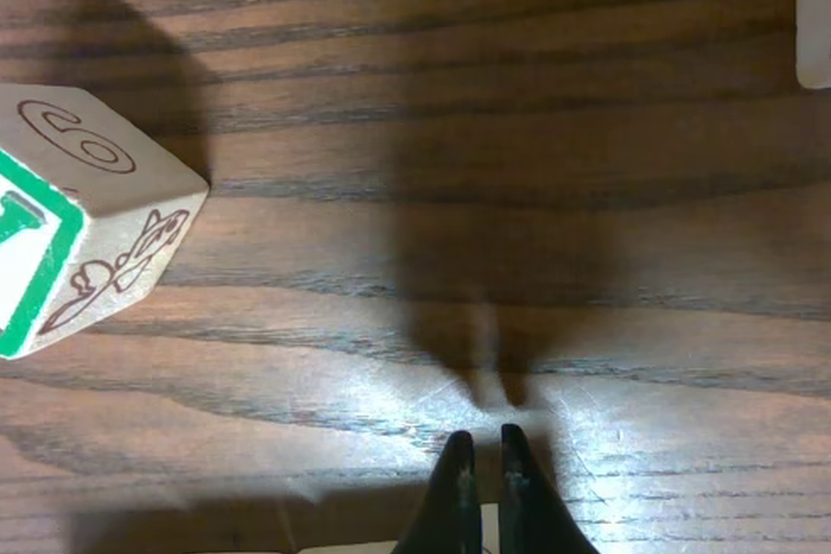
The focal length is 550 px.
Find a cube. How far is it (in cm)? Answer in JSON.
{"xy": [68, 201], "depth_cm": 7.3}
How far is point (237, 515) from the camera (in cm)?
12.3
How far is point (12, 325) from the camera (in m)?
0.079
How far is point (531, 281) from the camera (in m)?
0.100
